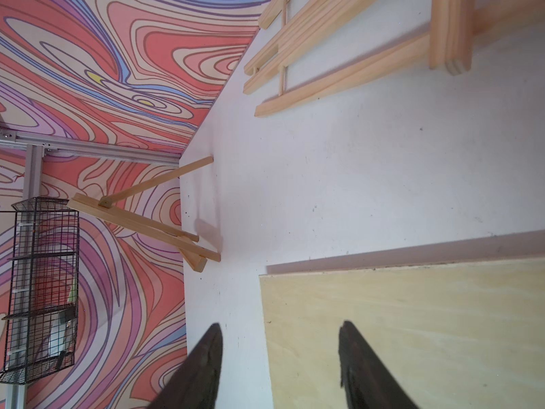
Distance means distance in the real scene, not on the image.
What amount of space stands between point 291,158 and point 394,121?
0.473 feet

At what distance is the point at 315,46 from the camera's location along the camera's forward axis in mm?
280

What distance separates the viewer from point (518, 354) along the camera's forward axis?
0.420ft

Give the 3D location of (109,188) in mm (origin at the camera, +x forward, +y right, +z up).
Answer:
(768, -526, 47)

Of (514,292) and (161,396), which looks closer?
(161,396)

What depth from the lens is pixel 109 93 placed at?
572 mm

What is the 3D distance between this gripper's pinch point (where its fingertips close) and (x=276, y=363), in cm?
29.0

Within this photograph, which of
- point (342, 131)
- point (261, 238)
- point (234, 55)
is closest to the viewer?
point (342, 131)

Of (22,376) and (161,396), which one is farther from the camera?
(22,376)

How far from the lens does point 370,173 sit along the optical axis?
215mm

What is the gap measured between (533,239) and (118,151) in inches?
37.55

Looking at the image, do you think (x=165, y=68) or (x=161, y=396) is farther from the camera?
(x=165, y=68)

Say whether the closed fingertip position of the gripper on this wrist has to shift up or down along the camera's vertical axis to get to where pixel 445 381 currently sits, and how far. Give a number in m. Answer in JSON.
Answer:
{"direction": "down", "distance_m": 0.067}

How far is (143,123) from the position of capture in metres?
0.690

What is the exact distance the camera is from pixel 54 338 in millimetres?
530

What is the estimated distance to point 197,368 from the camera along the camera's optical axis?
7.1cm

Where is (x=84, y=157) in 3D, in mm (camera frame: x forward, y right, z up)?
(748, -590, 139)

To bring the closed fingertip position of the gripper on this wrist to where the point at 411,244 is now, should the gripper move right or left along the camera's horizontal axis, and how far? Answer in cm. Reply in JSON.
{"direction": "right", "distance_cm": 10.9}

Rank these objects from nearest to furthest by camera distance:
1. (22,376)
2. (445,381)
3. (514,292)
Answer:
1. (514,292)
2. (445,381)
3. (22,376)

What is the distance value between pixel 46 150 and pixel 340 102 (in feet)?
2.819

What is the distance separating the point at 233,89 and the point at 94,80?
322 millimetres

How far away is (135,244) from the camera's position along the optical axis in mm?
776

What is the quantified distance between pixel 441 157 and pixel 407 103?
53 mm

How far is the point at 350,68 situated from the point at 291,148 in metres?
0.118

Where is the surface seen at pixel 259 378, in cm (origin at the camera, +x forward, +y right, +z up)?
(37.3, -2.0, -26.3)

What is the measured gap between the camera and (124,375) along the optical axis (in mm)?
685

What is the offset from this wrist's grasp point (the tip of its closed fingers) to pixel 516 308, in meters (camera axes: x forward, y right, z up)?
(0.034, 0.141, -0.007)
